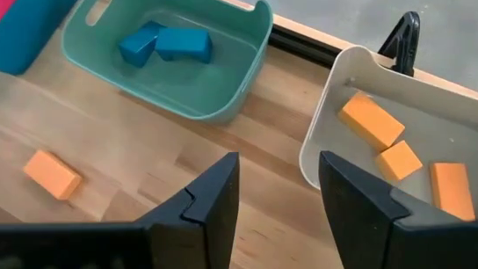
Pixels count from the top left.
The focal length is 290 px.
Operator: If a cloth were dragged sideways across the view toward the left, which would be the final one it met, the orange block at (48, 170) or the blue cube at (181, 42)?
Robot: the orange block
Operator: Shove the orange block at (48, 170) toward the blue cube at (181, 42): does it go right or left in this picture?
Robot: right
